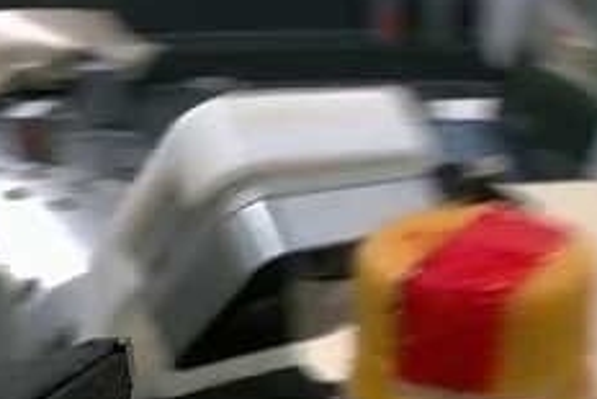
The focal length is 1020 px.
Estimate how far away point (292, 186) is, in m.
0.142
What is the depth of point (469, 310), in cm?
10.2
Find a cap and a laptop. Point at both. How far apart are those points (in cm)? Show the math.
Cap: at (474, 292), depth: about 10.2 cm
Laptop: at (590, 29), depth: about 93.2 cm
Gap across the image: about 29.9 cm
Depth gap = 93.2 - 10.2 = 83.0 cm
Total distance = sqrt(gap across the image^2 + depth gap^2) = sqrt(29.9^2 + 83.0^2) = 88.2 cm
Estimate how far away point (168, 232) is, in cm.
14.8
